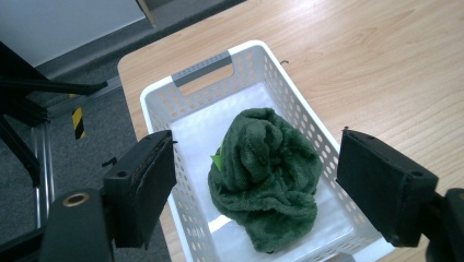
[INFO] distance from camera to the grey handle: 30 cm
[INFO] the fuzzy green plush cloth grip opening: 12 cm
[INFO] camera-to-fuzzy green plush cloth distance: 22 cm
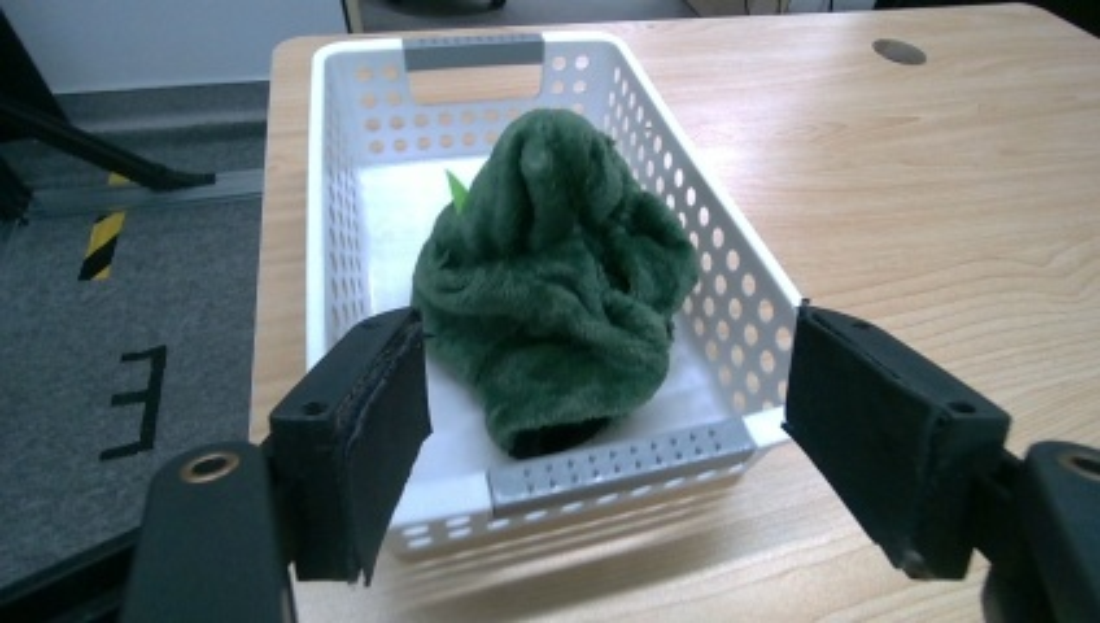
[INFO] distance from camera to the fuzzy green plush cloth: 21 cm
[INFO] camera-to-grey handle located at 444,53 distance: 31 cm
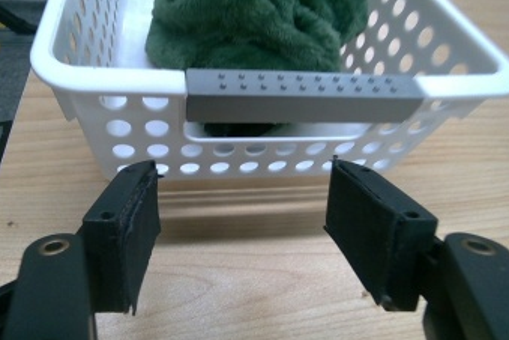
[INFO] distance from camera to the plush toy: 17 cm
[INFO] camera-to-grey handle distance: 10 cm
